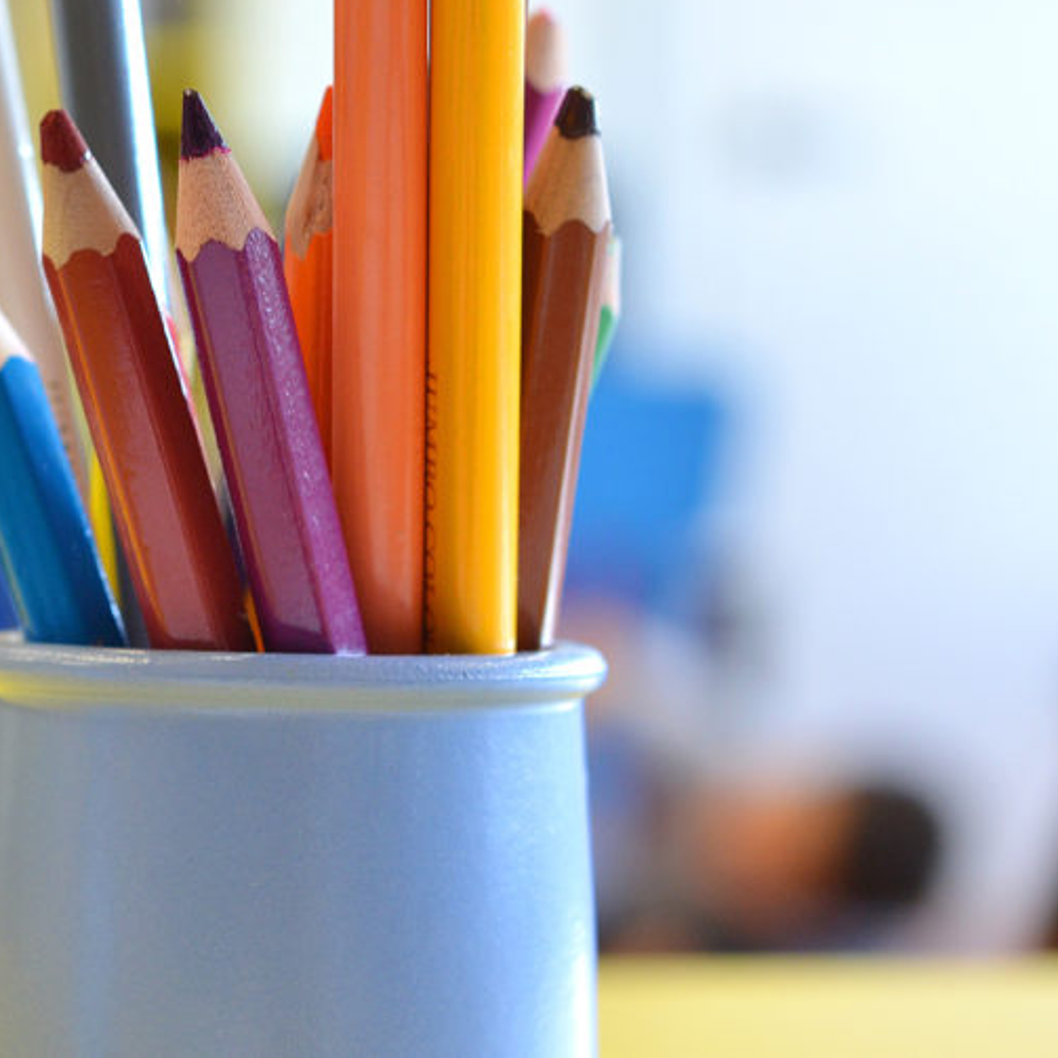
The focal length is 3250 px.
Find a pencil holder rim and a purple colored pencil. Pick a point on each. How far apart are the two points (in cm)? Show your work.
Pencil holder rim: pixel (278, 676), depth ~ 34.8 cm
Purple colored pencil: pixel (259, 402), depth ~ 34.5 cm
Gap in the image plane ~ 2.9 cm
Depth gap = 34.8 - 34.5 = 0.3 cm
Total distance = sqrt(gap in the image plane**2 + depth gap**2) = sqrt(2.9**2 + 0.3**2) = 2.9 cm
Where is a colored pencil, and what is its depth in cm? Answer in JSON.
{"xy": [379, 226], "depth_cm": 34.8}
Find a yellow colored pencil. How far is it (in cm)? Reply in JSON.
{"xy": [470, 261], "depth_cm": 34.7}
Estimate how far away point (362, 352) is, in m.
0.351
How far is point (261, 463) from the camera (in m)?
0.345
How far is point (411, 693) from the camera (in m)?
0.348
